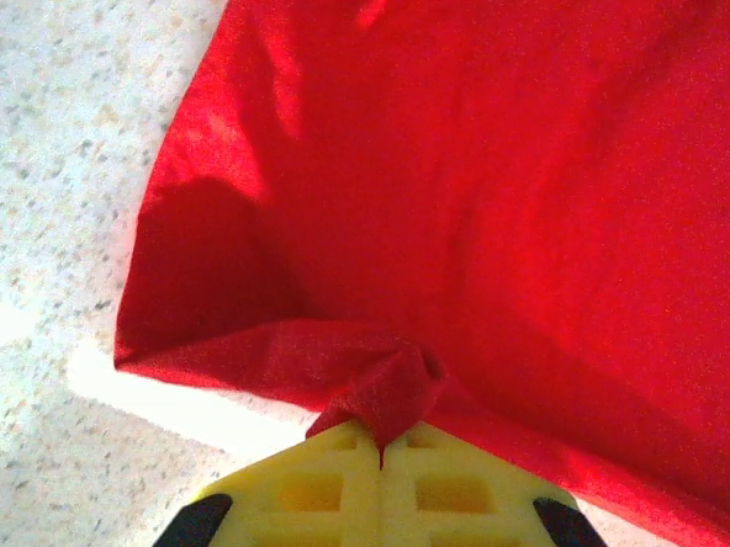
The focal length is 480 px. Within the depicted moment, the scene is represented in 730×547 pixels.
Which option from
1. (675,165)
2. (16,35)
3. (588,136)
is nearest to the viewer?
(16,35)

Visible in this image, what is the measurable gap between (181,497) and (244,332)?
0.097 metres

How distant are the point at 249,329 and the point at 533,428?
190mm

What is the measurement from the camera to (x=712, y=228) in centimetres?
31.1

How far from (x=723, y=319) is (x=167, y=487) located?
37.1 centimetres

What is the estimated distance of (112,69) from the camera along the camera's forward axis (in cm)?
18.2

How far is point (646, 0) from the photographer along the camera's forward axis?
0.253 metres

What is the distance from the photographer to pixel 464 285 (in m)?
0.259

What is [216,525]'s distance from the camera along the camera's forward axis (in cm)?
5.8

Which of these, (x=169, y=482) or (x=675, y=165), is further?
(x=675, y=165)

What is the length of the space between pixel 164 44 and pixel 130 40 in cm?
1.2

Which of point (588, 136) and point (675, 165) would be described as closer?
point (588, 136)

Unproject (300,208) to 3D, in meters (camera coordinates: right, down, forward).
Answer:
(-0.029, -0.030, 0.219)

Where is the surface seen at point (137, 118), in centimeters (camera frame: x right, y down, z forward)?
(-9.0, -6.1, 18.9)

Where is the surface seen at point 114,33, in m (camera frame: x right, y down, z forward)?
(-0.094, -0.090, 0.179)

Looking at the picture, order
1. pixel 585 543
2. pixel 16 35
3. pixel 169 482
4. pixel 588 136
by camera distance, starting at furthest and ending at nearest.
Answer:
1. pixel 588 136
2. pixel 169 482
3. pixel 16 35
4. pixel 585 543

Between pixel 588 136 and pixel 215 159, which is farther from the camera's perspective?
pixel 588 136

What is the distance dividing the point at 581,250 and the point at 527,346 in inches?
2.57

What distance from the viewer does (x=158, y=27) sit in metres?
0.183

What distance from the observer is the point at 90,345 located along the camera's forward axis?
20.6 cm

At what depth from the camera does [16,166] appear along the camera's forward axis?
180 millimetres

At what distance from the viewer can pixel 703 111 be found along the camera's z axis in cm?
28.4

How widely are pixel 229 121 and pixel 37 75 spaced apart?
0.224ft
